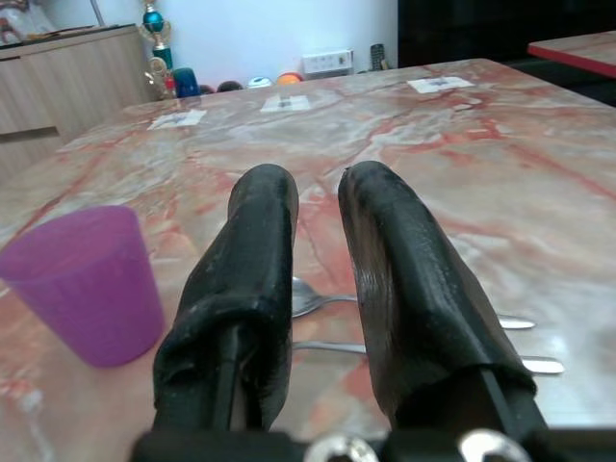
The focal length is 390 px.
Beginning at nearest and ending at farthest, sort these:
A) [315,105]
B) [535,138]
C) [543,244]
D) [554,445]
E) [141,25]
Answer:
[554,445] < [543,244] < [535,138] < [315,105] < [141,25]

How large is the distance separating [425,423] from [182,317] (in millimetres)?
53

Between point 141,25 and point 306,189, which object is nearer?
point 306,189

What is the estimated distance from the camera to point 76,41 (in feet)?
3.281

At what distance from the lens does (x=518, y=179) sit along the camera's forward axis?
385 mm

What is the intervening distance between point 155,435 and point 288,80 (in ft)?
4.540

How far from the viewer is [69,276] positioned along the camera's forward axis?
0.192m

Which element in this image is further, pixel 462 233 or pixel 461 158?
pixel 461 158

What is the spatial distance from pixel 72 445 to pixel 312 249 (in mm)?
201

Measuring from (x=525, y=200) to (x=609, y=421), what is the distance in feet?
0.707

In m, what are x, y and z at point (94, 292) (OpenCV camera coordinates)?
(-0.111, 0.034, 0.205)

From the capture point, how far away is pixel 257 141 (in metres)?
0.596

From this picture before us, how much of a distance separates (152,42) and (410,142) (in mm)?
1202

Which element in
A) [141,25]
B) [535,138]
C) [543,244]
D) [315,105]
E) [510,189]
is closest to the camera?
[543,244]

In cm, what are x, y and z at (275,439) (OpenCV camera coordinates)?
(-0.5, 3.3, 6.0)

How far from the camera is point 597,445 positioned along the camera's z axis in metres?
0.060

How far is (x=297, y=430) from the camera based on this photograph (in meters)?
0.192

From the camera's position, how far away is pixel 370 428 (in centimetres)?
18.8

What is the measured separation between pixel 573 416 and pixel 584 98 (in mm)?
559

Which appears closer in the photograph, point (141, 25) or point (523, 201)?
point (523, 201)

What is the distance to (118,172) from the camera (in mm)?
559

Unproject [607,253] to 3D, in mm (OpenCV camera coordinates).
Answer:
(213, 18, 273)

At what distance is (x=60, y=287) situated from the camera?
0.632ft
